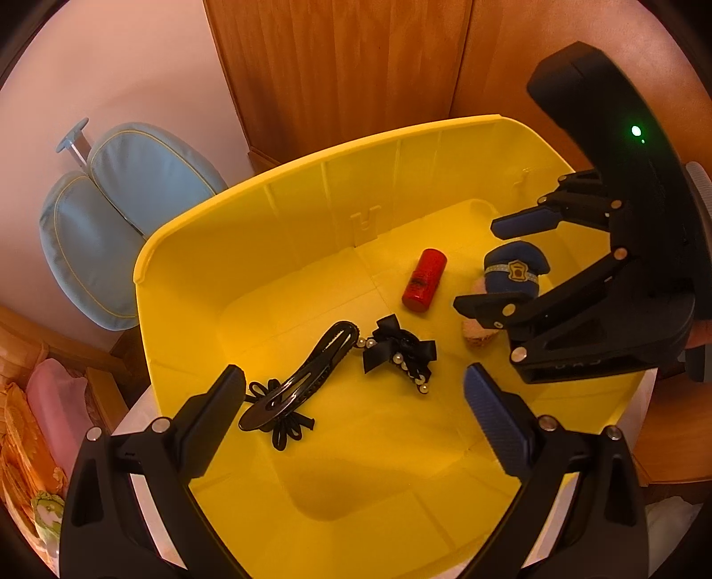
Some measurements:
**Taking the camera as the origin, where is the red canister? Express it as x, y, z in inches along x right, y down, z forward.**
[2.3, -0.3, 8.6]

